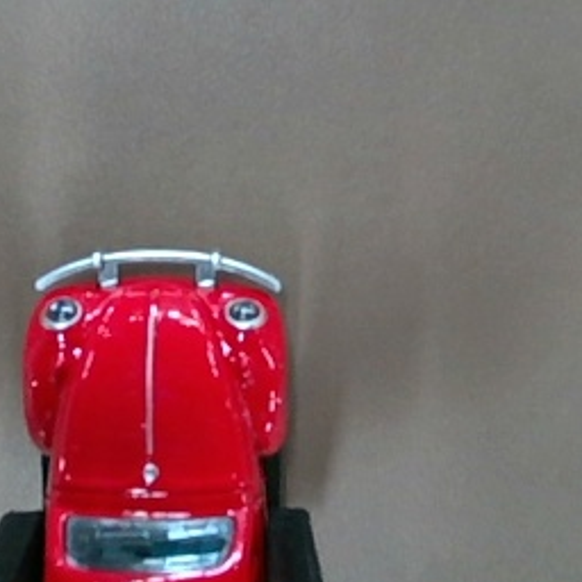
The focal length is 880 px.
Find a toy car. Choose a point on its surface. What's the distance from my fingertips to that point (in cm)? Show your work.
Where the fingertips would meet: at (156, 559), depth ~ 16.4 cm
Toy car: at (151, 369), depth ~ 13.7 cm
Ahead = object depth - fingertip depth = 13.7 - 16.4 = -2.7 cm
Right of the fingertips ~ 0.1 cm
Down from the fingertips ~ -4.0 cm
Straight-line distance = sqrt(ahead**2 + right**2 + down**2) = sqrt((-2.7)**2 + 0.1**2 + (-4.0)**2) = 4.8 cm
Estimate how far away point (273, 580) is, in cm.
13.6
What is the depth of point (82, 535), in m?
0.133
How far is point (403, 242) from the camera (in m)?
0.160
